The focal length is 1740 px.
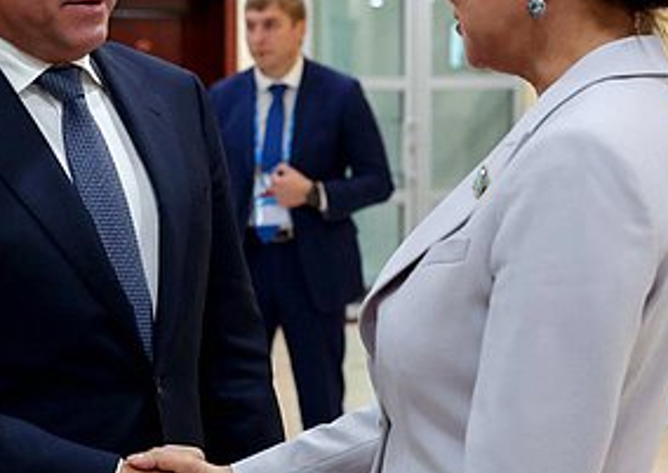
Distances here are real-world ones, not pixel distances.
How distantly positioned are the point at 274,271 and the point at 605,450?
393cm

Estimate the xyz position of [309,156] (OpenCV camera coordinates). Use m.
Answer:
(-0.08, -0.26, 5.54)

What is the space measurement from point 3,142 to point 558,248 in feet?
2.63

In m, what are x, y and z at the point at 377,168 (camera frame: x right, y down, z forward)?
(0.14, -0.22, 5.58)

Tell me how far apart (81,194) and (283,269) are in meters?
3.37

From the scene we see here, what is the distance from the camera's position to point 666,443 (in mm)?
7898

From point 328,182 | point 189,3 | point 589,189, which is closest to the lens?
point 589,189

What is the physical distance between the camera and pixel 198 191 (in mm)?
2302

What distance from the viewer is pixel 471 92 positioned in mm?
12298

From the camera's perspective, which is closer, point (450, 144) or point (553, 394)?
point (553, 394)

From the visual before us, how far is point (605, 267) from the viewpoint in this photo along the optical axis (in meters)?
1.53

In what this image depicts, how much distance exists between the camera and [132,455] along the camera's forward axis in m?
2.09

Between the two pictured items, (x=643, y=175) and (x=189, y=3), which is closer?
(x=643, y=175)

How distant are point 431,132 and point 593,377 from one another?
1072 centimetres

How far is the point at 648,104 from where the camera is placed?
1.65 metres

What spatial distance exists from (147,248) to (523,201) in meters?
0.74

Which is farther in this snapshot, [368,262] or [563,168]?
[368,262]

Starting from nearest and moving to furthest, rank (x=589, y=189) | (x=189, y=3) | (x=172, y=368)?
(x=589, y=189)
(x=172, y=368)
(x=189, y=3)

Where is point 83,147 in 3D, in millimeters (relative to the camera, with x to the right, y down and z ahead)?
(-312, -111, 2158)

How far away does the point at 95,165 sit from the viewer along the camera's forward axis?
2.15m

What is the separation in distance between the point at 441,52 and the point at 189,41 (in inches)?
73.0

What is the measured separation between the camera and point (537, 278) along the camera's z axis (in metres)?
1.54

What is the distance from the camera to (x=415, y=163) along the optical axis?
12138 millimetres
